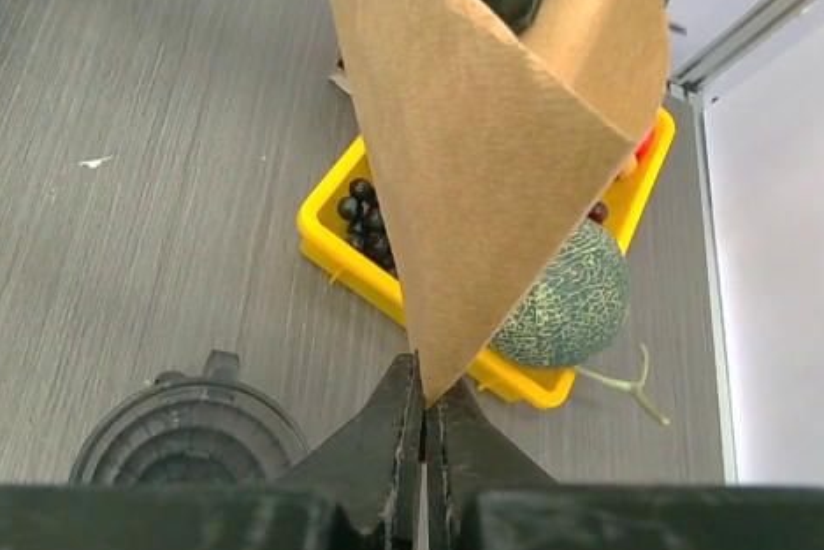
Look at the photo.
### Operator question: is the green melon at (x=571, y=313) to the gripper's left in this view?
No

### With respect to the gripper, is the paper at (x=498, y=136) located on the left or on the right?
Right

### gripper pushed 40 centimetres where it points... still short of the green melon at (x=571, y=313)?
No

